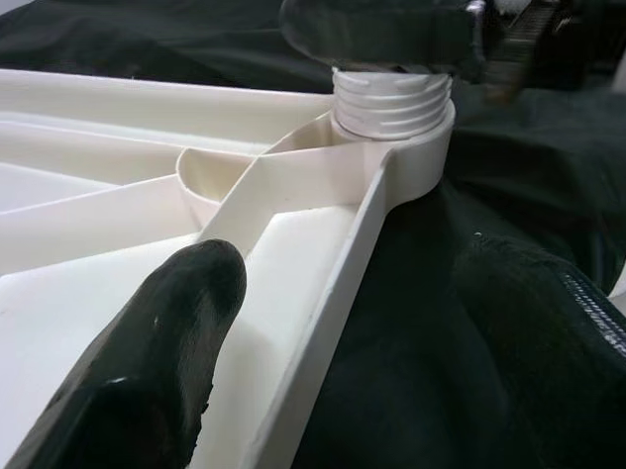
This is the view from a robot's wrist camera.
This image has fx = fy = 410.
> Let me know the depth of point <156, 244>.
I'd say 0.170 m.
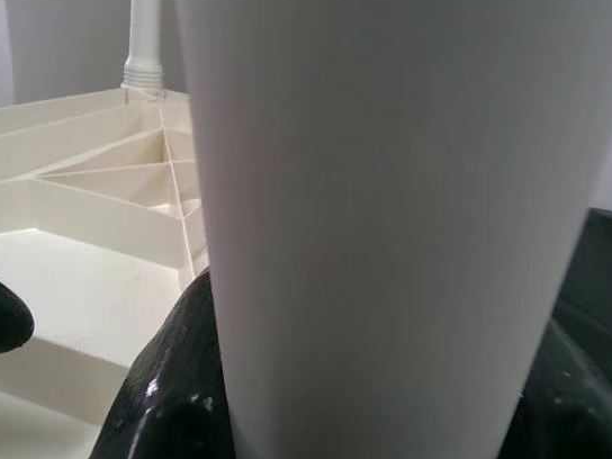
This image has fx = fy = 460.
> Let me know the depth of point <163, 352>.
I'd say 0.060 m.
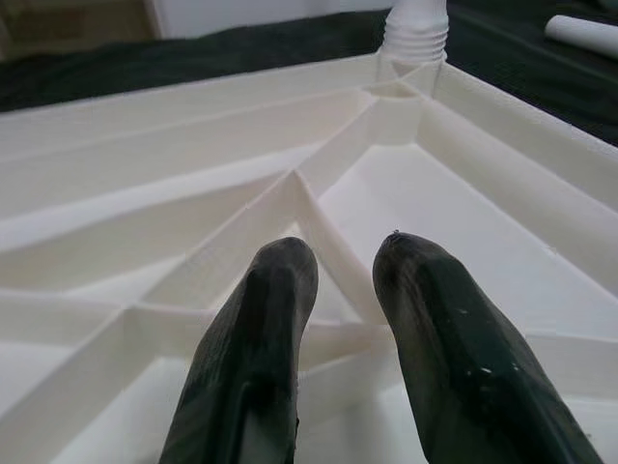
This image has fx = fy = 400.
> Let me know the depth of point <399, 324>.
I'd say 0.080 m.
